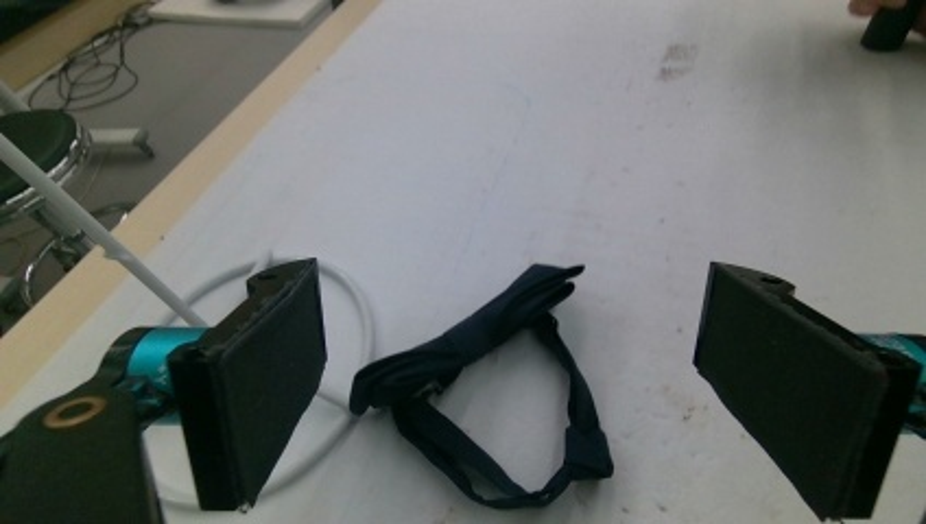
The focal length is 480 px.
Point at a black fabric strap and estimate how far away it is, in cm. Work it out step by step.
Location: (396, 383)
Edges: (458, 324), (559, 492)
Size in the image = √((559 - 458)² + (492 - 324)²) = 196 px
Real size ≈ 8.0 cm
Depth = focal length × real size / size in the image = 480 × 8.0 / 196 = 19.6 cm
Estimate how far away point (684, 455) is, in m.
0.19
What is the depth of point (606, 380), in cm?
21.6
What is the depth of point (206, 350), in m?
0.06
